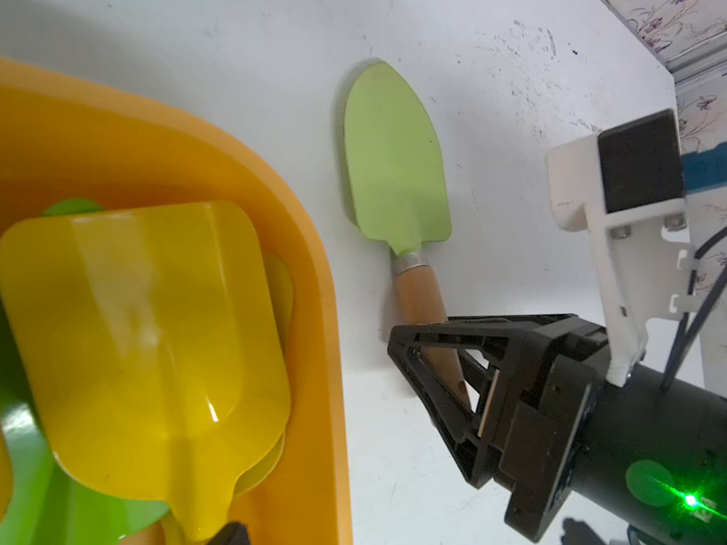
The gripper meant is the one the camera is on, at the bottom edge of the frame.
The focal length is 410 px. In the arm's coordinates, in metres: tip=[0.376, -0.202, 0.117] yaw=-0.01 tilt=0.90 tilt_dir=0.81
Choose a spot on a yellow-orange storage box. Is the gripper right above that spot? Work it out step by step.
Yellow-orange storage box: pixel (324, 331)
Going straight down, the gripper lands at: (296, 487)
Offset right in the picture ≈ -0.001 m
Offset up in the picture ≈ 0.049 m
Picture right, in the arm's axes = (cos(yaw), sin(yaw)) = (cos(-0.01), sin(-0.01)) = (1.000, -0.010)
Picture up, in the arm's axes = (-sin(yaw), cos(yaw)) = (0.010, 1.000)
Move = offset right * picture right + offset up * picture up = -0.001 * (1.000, -0.010) + 0.049 * (0.010, 1.000) = (-0.001, 0.049) m
Goal = tip + move = (0.376, -0.202) + (-0.001, 0.049) = (0.375, -0.153) m
Distance to move = sqrt((-0.001)^2 + 0.049^2) = 0.049 m
Lined up (within 0.02 m)? 0.049 >= 0.02, so no
